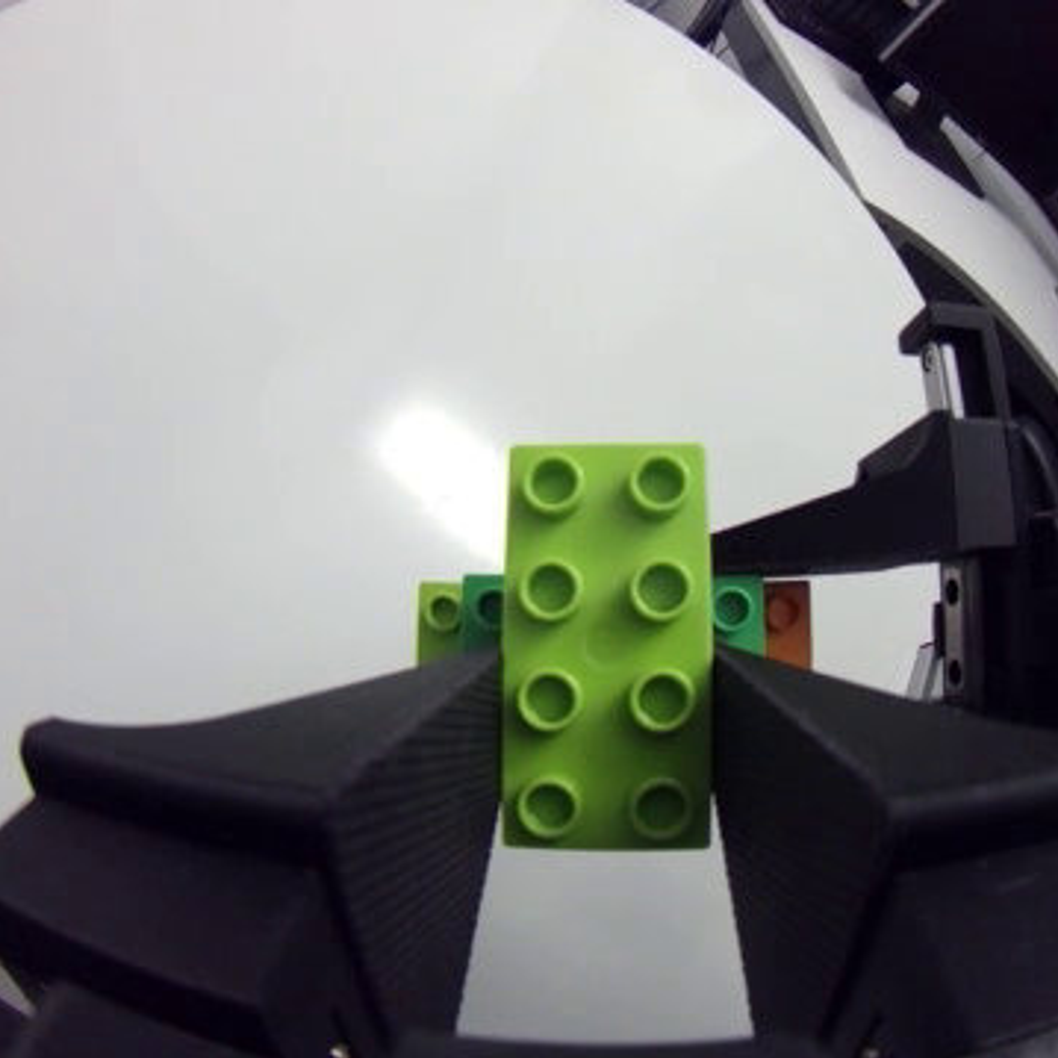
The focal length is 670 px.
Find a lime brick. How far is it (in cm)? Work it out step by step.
Pixel: (605, 640)
Endpoints: (502, 646), (711, 646)
Size in pixels = 711 - 502 = 209 px
Actual size ≈ 3.0 cm
Distance from the camera = focal length * actual size / size in pixels = 670 * 3.0 / 209 = 9.6 cm
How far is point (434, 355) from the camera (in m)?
0.348
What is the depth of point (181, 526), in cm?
24.7
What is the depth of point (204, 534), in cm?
25.2
